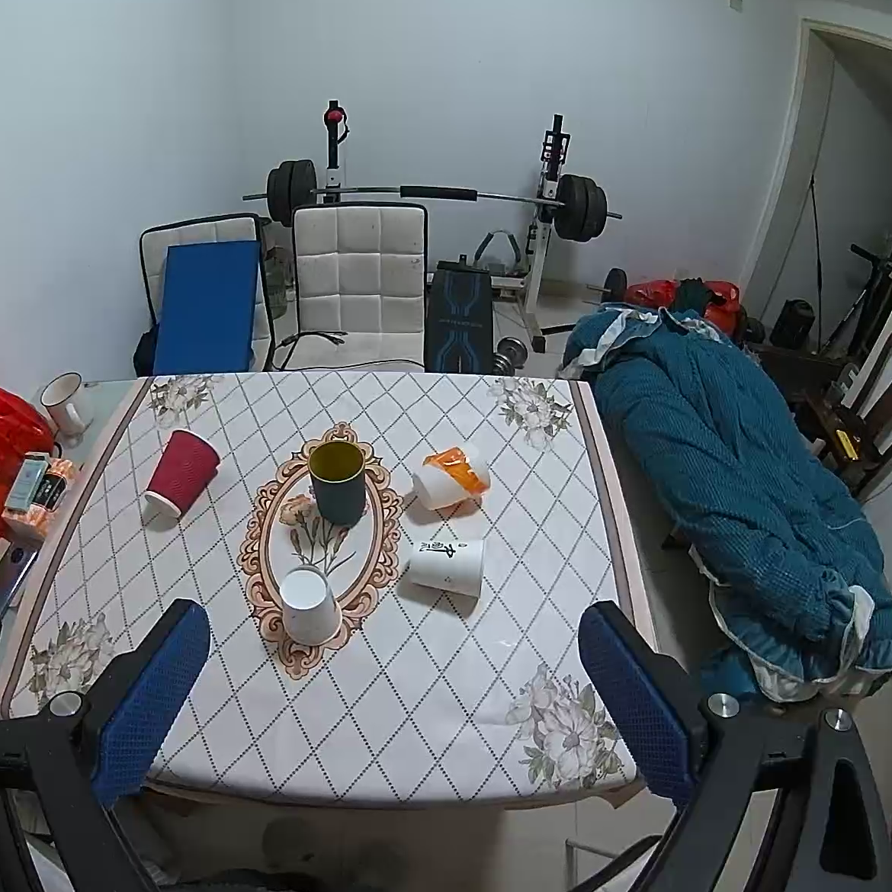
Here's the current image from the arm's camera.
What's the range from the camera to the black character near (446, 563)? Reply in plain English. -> The depth of the black character near (446, 563) is 56.1 centimetres.
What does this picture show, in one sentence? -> It shows a gripper's view of a cloth-covered table with cups on it, in a room with exercise equipment.
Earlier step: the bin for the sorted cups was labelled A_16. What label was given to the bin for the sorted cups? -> The bin was labelled A_16.
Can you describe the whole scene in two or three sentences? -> Several cups, some upright and some tipped over, are spread on a table with a patterned, floral tablecloth. Behind the table are pale padded chairs and a barbell on a rack, and a blue-green quilt is heaped on the right. Two gripper fingers with blue pads reach in from the bottom of the view.
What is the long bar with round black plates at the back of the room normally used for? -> It is normally used for lifting weights as exercise.
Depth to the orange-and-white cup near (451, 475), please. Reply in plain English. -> The image puts the orange-and-white cup near (451, 475) at a depth of 64.1 centimetres.
